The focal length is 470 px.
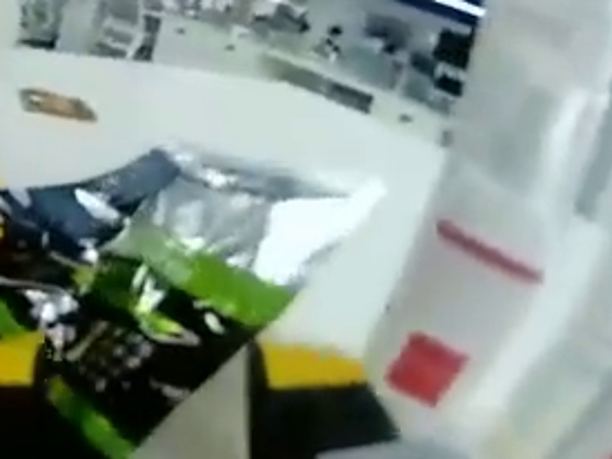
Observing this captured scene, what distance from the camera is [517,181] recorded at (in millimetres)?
87

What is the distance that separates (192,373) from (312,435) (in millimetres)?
56

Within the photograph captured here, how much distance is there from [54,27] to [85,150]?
404.9cm

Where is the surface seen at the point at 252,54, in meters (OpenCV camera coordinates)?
(-0.307, -1.092, 2.786)

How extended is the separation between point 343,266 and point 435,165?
549 millimetres

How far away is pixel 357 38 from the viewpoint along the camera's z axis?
5.08 meters

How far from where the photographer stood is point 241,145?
0.45 meters

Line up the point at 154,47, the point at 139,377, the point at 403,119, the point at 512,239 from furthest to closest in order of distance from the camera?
the point at 154,47 → the point at 403,119 → the point at 139,377 → the point at 512,239

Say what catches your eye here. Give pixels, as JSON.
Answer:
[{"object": "sachet", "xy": [152, 259]}]

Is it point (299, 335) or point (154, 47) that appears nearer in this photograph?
point (299, 335)

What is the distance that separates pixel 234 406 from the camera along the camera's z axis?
0.15m

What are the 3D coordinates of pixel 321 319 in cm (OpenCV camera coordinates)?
(0.9, 4.3, 22.1)

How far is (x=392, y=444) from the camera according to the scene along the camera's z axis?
0.08 metres

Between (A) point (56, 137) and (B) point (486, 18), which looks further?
(A) point (56, 137)

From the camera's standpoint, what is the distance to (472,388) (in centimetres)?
9.7

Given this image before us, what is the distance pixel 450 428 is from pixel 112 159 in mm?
274

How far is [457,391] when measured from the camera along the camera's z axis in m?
0.10

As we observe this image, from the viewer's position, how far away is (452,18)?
4.79 metres
